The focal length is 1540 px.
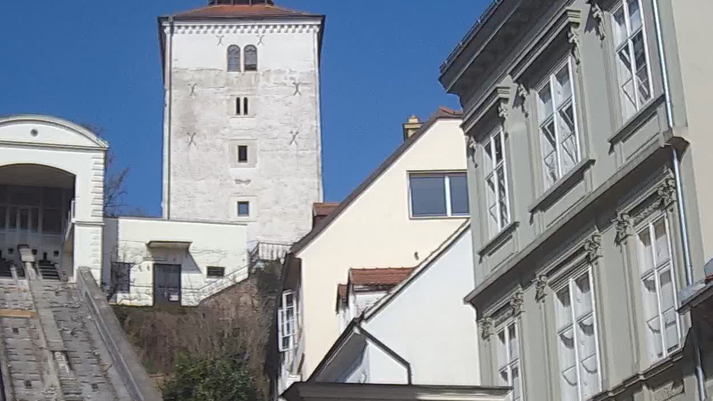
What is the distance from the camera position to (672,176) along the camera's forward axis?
1858 centimetres

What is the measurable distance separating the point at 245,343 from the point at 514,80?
25896mm

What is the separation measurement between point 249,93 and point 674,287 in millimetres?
62754

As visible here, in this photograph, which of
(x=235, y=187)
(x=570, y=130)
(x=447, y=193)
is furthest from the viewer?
(x=235, y=187)

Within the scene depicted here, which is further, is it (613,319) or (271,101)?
(271,101)

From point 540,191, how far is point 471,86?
3.65m

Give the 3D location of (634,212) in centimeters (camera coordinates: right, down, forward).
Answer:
(357, 15, 1973)

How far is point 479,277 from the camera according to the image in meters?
25.8

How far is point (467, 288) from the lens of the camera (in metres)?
33.0

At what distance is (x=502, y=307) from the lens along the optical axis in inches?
967

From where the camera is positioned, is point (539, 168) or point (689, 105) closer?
point (689, 105)

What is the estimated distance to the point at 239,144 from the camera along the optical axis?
7895 cm

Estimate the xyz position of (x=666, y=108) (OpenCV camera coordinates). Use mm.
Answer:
(3793, -1130, 18725)

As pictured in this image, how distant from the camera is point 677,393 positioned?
18416mm

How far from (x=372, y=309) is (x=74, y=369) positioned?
8.20 meters

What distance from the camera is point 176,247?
197ft

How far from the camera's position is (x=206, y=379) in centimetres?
3505

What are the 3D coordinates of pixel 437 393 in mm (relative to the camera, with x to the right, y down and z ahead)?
(778, 1869, 14873)

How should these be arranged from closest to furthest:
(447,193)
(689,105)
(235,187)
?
(689,105) → (447,193) → (235,187)

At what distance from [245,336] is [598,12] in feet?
97.3

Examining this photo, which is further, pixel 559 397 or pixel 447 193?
pixel 447 193

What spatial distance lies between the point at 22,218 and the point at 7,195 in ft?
3.50

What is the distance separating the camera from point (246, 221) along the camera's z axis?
252 ft
